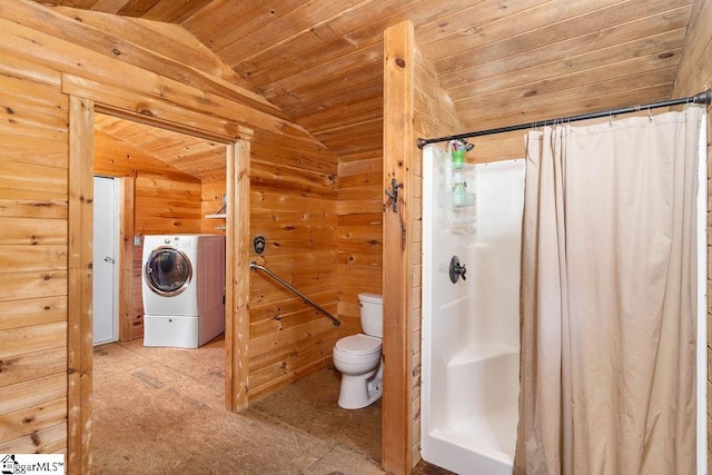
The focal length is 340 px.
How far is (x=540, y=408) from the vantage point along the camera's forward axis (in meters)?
1.38

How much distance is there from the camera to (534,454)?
1399mm

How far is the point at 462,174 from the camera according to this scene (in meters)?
2.22

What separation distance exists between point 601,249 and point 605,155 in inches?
14.3

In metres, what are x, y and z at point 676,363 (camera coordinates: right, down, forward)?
(1.12, 0.44, 1.18)

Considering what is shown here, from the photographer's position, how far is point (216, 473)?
169 cm

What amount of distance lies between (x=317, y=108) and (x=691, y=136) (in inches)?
79.3

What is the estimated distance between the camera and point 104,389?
101 inches

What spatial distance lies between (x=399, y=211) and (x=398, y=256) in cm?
22

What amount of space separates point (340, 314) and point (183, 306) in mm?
1659

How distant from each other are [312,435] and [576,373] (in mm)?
1472

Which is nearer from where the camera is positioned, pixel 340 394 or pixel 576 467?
pixel 576 467

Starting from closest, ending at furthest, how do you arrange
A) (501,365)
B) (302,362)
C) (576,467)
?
(576,467), (501,365), (302,362)

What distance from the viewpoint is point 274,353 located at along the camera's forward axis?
2512 mm

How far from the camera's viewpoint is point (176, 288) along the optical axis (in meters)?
3.45

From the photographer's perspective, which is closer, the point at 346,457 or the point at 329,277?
the point at 346,457

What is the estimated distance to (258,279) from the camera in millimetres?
2375

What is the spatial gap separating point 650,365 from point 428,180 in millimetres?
1167

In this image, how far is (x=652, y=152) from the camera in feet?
4.00

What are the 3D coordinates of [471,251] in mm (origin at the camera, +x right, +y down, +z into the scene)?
(839, 105, 2451)

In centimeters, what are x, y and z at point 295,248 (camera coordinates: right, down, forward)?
(-49, 9, 270)

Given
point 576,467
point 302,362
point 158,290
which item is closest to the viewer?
point 576,467

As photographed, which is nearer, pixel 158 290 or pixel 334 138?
pixel 334 138
